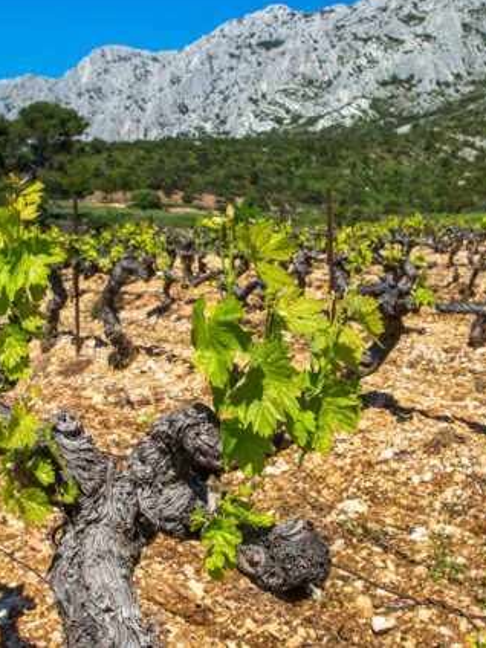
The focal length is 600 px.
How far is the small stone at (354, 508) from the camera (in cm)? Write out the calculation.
Edges: (337, 508), (367, 506)
Real span ≈ 33.8 cm
Span in pixels = sqrt((367 - 337)^2 + (508 - 506)^2) = 30 px
Distance from the camera = focal length * real span / span in pixels = 600 * 33.8 / 30 = 676.0 cm
